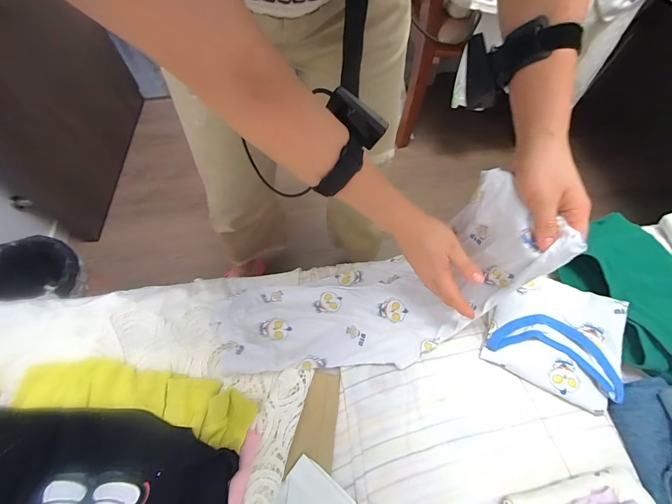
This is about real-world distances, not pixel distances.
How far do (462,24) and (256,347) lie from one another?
1.13 meters

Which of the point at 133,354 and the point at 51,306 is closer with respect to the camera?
the point at 133,354

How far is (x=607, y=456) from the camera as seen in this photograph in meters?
0.38

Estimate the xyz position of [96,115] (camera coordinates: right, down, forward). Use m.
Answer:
(-0.925, -0.526, 1.219)

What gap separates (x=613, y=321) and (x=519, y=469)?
0.23 m

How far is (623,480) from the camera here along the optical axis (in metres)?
0.35

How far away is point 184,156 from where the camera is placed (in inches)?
51.81

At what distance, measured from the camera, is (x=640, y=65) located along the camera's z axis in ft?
2.80

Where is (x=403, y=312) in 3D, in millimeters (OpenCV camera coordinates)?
(101, 91, 477)

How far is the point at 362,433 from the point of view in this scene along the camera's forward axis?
403 mm

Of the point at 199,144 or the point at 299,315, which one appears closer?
the point at 299,315

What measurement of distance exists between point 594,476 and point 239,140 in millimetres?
656

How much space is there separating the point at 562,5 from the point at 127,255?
131.8 cm

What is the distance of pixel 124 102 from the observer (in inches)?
55.45

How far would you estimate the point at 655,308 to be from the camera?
0.46 metres

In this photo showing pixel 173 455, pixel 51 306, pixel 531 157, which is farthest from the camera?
pixel 51 306

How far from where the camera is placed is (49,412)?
39.1 cm

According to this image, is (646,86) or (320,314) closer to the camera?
(320,314)

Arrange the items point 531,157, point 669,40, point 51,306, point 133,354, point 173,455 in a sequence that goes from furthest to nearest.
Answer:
point 669,40, point 51,306, point 133,354, point 173,455, point 531,157

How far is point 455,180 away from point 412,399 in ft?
3.80

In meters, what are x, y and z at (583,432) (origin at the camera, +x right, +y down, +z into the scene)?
(0.314, 0.228, 0.401)

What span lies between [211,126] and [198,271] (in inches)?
27.71

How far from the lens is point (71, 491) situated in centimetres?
34.3
